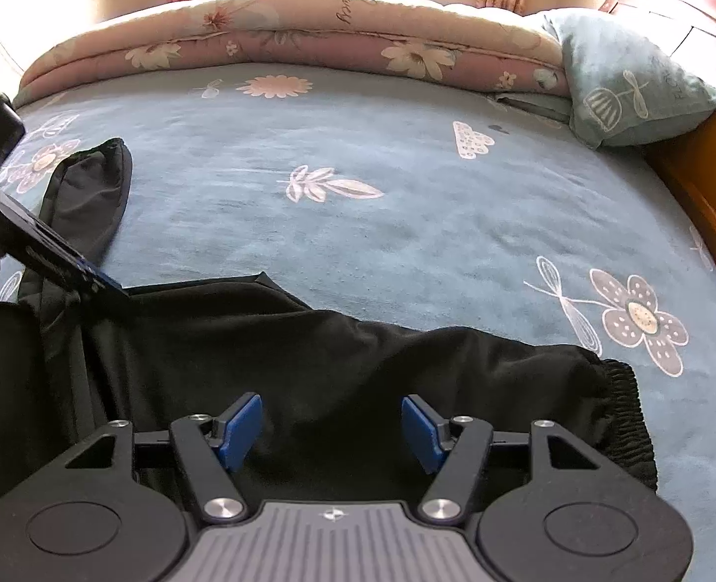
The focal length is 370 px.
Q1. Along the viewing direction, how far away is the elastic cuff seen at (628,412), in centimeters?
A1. The distance between the lens and the elastic cuff seen at (628,412) is 20.0 cm.

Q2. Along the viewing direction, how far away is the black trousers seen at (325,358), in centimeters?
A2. The distance between the lens and the black trousers seen at (325,358) is 23.7 cm.

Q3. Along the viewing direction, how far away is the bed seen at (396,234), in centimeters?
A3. The distance between the lens and the bed seen at (396,234) is 36.4 cm.

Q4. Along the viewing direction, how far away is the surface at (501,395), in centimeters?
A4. The distance between the lens and the surface at (501,395) is 20.9 cm.

